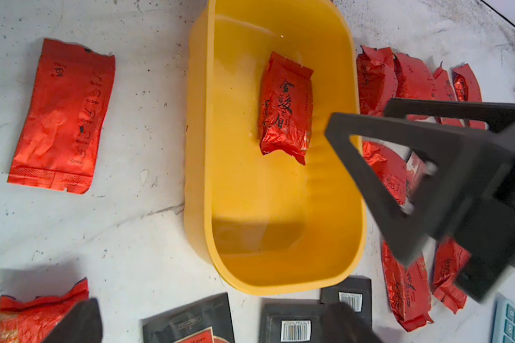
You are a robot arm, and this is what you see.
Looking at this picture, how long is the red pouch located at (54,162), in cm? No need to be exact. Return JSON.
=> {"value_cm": 10}
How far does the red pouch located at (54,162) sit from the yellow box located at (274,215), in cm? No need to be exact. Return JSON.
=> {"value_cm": 20}
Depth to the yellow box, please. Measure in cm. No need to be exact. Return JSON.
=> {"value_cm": 34}
